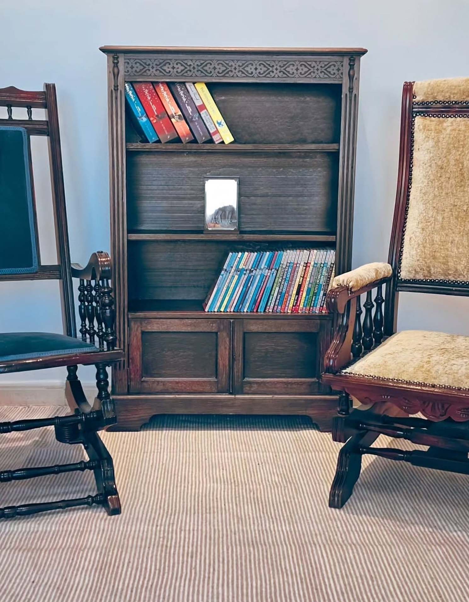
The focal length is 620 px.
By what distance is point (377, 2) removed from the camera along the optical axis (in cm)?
234

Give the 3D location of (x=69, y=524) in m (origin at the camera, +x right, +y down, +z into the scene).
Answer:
(-0.43, 0.58, 1.63)

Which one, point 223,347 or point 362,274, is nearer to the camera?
point 362,274

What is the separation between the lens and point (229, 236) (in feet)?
7.37

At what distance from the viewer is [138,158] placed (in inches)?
91.2

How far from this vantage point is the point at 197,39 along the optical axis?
92.5 inches

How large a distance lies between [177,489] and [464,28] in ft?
6.46

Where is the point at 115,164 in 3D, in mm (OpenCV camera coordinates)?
(-412, -471, 2160)

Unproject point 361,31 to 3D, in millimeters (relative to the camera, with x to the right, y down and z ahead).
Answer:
(480, -1018, 2361)

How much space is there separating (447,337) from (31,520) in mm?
1240

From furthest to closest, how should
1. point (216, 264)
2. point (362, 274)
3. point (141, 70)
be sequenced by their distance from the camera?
point (216, 264) > point (141, 70) > point (362, 274)

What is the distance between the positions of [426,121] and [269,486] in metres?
1.19

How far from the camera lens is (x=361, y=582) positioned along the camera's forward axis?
1.39m

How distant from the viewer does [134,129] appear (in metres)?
2.30

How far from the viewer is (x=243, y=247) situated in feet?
8.05

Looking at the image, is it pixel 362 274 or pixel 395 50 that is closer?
pixel 362 274

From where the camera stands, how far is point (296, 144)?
2.21 metres

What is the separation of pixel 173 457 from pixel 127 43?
152 cm

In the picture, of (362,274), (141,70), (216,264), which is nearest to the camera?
(362,274)

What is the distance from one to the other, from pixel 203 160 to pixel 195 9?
56cm

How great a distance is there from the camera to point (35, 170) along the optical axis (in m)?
2.39

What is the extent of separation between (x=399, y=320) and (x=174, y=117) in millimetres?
1199

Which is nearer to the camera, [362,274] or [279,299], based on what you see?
[362,274]
